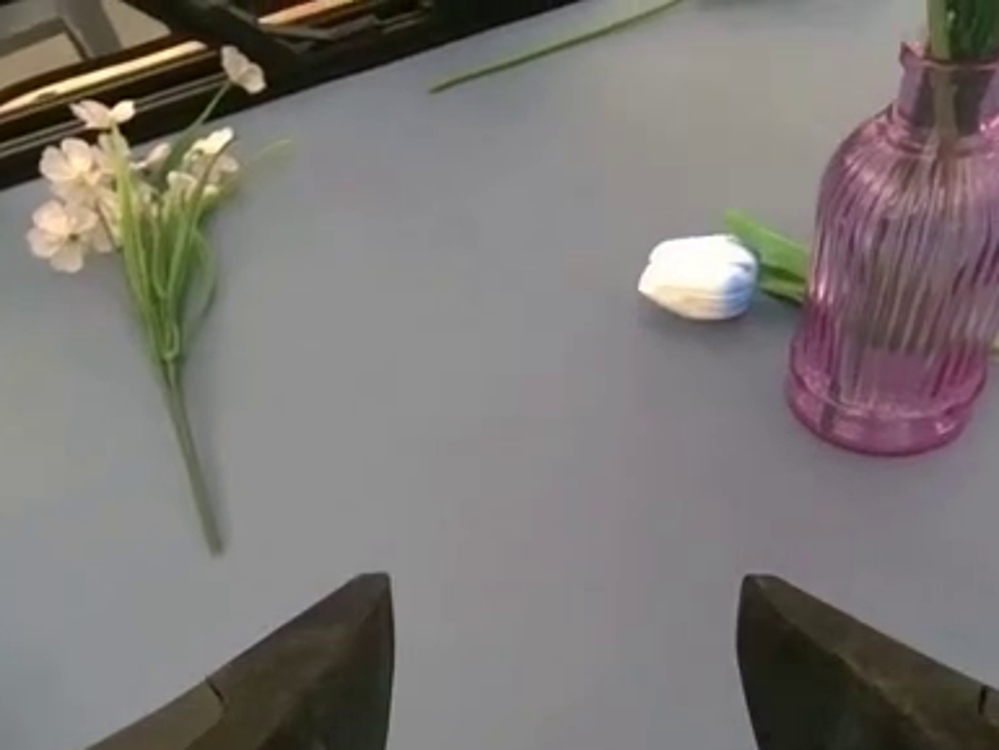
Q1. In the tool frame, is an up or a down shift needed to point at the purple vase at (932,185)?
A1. up

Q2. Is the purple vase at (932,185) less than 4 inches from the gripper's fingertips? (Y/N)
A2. N

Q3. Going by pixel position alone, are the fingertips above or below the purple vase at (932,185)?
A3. below

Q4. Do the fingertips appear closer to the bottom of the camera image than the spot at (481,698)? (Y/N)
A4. N

